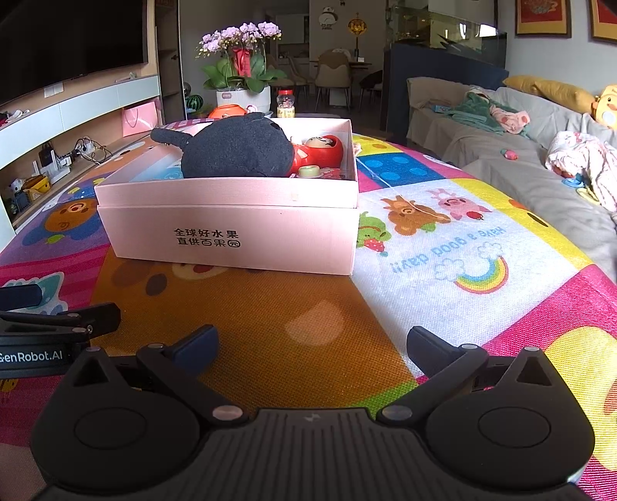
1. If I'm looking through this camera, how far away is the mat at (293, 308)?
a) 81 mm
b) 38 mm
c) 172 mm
c)
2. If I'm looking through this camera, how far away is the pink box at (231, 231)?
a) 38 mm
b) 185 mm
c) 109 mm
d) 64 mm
b)
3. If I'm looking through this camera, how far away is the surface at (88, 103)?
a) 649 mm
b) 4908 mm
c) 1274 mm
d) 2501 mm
c)
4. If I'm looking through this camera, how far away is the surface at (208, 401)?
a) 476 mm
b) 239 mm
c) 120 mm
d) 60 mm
d)
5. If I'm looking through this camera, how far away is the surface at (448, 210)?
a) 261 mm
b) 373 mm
a)
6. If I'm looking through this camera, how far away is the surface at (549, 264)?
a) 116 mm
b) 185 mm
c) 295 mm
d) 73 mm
b)
